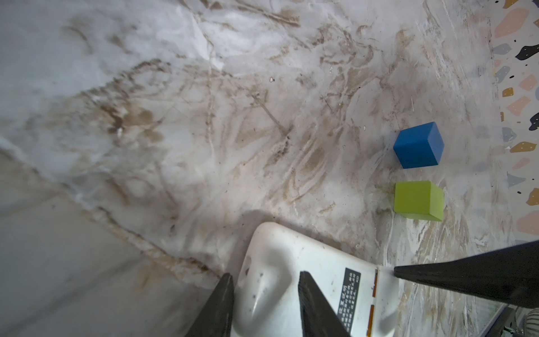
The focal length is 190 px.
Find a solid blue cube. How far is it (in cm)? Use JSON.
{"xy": [418, 148], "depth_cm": 18.5}
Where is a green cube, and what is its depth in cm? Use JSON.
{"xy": [420, 202], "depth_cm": 17.5}
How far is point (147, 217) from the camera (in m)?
0.088
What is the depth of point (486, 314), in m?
0.313
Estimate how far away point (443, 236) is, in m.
0.250
